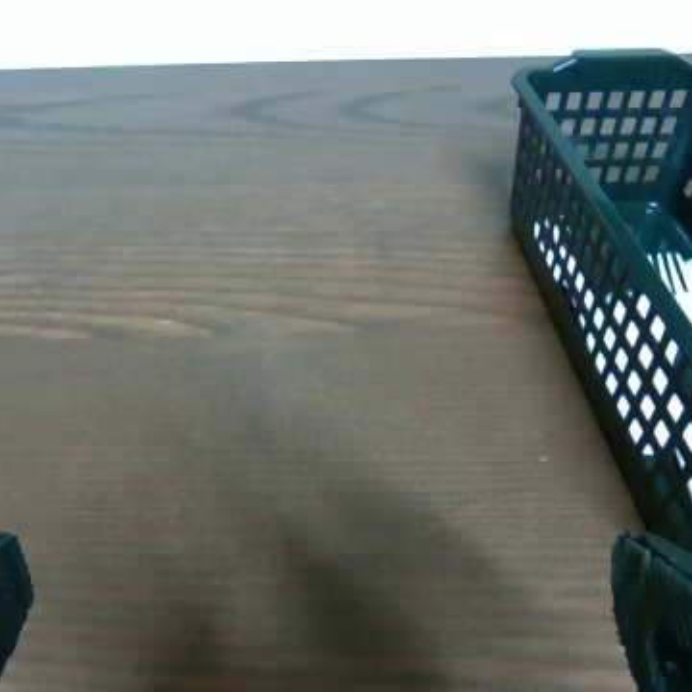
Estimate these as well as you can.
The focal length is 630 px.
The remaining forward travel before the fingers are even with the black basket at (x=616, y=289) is 6.4 in.
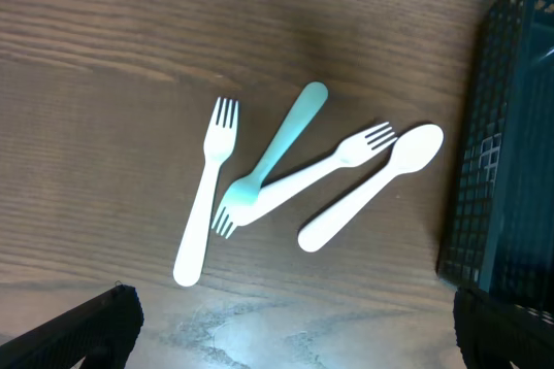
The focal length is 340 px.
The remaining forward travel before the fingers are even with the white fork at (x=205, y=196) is 7.3 in.
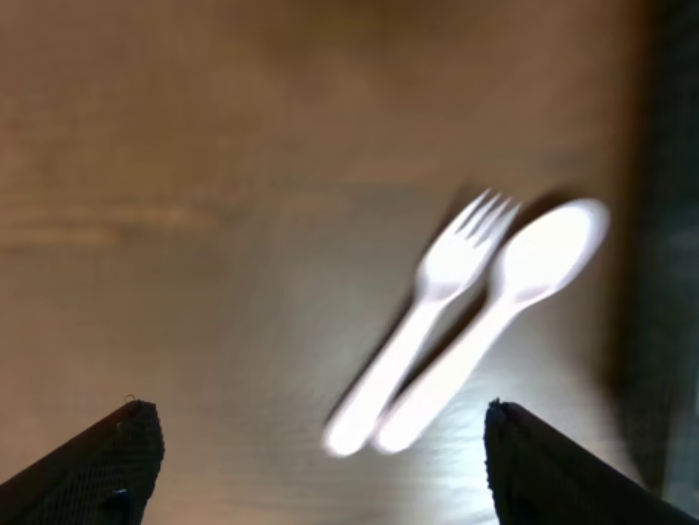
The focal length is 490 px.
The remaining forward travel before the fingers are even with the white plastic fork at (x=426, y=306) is 5.5 in.
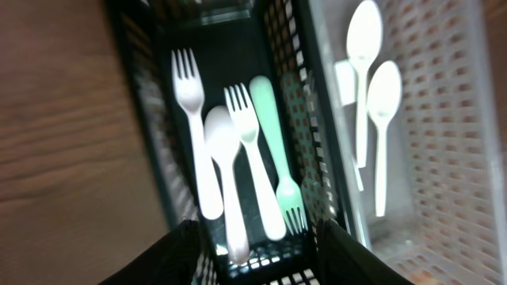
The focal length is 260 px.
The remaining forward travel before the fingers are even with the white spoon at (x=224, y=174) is 5.5 in.
